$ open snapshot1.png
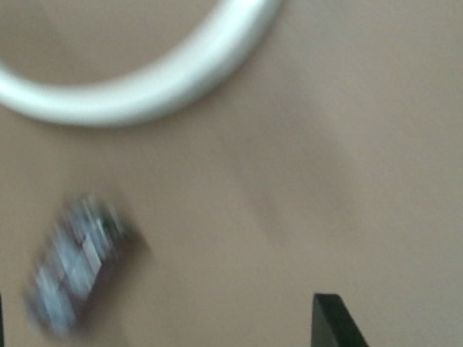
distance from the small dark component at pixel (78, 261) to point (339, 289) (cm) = 10.0
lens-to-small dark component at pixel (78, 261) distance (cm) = 20.4
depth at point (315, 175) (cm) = 20.6
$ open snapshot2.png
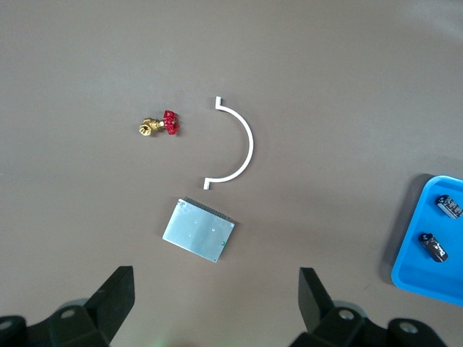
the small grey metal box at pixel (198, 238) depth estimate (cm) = 60.3
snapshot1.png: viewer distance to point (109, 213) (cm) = 21.8
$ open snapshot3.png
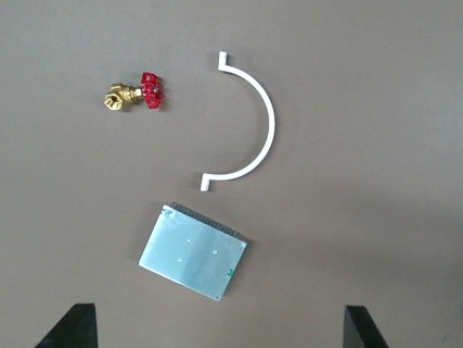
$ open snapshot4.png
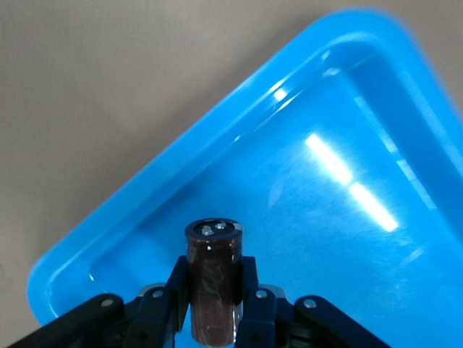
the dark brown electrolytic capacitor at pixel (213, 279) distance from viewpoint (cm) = 13.3
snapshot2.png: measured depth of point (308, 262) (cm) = 64.1
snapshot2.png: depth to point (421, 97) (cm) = 58.5
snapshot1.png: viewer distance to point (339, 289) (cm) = 20.6
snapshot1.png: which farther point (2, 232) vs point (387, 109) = point (2, 232)
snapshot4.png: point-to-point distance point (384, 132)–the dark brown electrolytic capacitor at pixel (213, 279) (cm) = 13.2
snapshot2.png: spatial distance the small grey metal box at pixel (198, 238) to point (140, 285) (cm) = 20.0
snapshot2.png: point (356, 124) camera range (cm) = 59.7
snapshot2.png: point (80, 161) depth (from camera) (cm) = 62.6
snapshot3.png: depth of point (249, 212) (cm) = 62.8
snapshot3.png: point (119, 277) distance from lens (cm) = 65.6
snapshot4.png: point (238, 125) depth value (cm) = 14.2
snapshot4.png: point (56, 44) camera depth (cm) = 15.9
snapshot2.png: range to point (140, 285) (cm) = 66.1
